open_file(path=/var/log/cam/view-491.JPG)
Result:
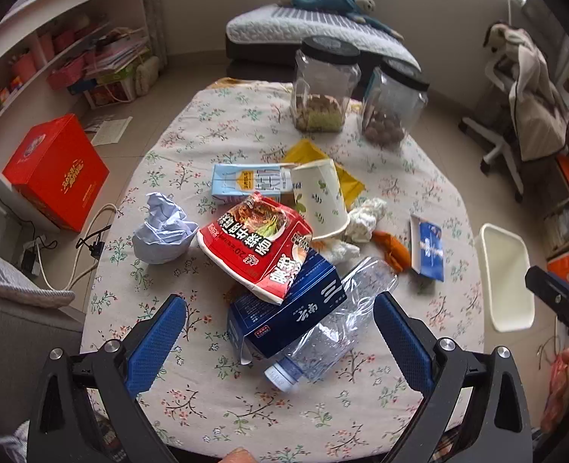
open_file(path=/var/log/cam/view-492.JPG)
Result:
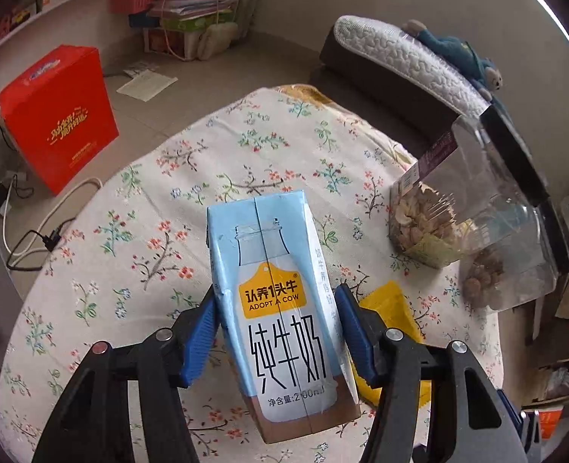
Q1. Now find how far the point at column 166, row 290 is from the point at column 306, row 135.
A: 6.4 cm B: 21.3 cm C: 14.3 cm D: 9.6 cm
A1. B

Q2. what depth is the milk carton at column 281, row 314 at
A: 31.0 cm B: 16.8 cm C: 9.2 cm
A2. C

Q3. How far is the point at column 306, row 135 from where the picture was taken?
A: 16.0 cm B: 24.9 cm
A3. B

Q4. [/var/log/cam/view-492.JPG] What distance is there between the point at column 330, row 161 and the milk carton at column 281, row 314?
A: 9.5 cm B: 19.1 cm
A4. B

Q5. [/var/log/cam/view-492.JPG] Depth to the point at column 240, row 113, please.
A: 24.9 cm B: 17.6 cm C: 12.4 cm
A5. A

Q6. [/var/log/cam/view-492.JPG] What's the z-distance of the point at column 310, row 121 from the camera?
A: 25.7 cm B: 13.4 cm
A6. A

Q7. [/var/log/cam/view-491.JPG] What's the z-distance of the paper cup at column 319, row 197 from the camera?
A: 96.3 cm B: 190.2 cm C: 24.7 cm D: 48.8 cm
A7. C

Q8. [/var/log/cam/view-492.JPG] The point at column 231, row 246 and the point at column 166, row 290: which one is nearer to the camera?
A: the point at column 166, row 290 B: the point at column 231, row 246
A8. B

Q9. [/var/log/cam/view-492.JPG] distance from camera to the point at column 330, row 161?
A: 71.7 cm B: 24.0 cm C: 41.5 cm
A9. B

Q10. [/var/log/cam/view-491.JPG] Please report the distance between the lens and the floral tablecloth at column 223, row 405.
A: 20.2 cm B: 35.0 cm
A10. A

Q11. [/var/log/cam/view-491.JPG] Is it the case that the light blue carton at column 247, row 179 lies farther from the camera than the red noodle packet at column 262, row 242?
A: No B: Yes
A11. B

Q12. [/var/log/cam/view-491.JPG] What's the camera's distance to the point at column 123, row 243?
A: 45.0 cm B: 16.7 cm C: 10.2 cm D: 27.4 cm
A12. D

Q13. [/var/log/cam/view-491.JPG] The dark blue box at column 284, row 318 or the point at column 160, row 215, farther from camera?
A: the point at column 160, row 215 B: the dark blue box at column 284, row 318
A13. A

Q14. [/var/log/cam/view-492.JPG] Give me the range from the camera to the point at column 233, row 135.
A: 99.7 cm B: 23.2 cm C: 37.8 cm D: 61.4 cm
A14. B

